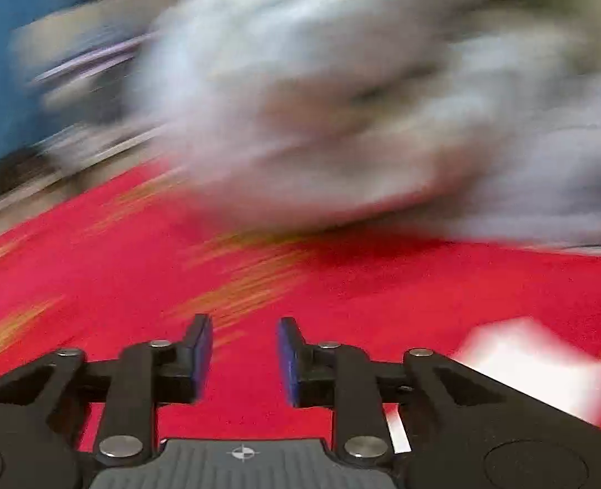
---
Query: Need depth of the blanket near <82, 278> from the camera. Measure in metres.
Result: ~0.649 m
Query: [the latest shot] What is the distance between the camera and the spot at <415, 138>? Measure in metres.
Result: ~0.408 m
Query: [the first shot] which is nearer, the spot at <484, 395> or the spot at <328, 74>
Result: the spot at <484, 395>
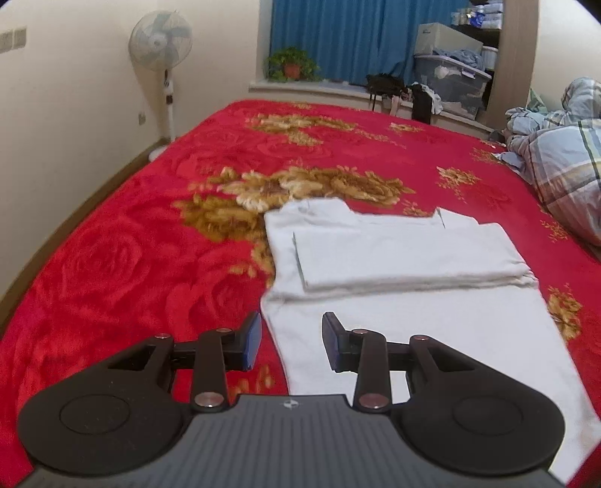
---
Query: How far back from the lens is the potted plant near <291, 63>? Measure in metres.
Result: ~1.910 m
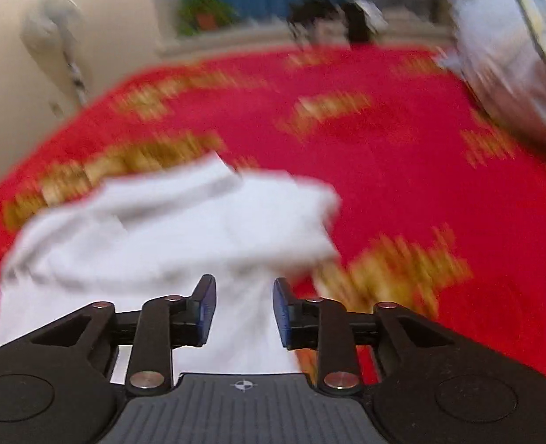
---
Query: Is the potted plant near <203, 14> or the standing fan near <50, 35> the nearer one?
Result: the standing fan
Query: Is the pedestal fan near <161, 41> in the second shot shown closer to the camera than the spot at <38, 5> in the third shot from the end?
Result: yep
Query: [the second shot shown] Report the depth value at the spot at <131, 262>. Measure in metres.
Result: ~0.362 m
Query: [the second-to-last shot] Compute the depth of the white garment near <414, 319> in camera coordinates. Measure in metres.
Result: ~0.325 m
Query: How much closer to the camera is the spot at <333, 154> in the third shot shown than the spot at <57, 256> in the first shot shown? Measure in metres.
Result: 0.191 m
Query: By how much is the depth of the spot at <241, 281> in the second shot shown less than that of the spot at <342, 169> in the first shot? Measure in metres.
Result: 0.079 m
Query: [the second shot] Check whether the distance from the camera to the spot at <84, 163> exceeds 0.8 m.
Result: yep
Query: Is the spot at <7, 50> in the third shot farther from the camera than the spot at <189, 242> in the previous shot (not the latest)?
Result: yep
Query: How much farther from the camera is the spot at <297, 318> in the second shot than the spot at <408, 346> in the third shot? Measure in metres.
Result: 0.244 m
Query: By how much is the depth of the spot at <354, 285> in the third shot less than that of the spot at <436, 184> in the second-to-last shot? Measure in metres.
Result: 0.343 m
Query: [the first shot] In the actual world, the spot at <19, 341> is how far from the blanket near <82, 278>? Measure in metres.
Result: ~0.178 m
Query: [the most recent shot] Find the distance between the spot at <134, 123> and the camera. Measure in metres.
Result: ~0.870 m
